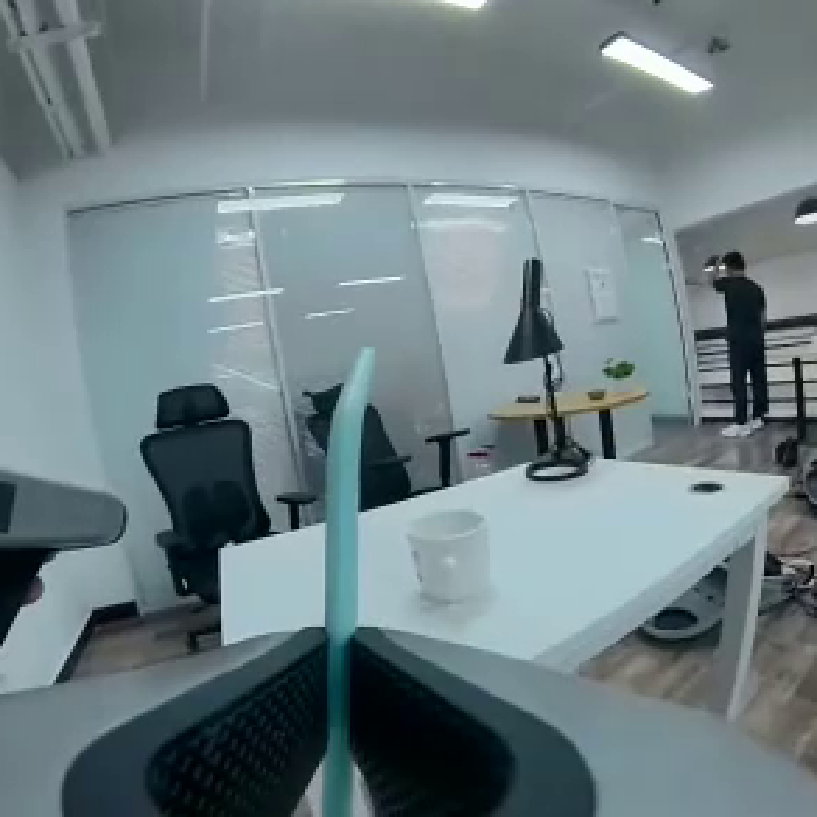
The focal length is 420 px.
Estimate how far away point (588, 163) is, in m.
3.158
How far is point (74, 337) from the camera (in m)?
2.028
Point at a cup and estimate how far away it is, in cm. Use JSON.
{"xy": [449, 552], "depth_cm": 46.3}
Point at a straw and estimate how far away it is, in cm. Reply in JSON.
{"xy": [339, 672], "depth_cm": 10.0}
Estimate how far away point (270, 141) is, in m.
2.330
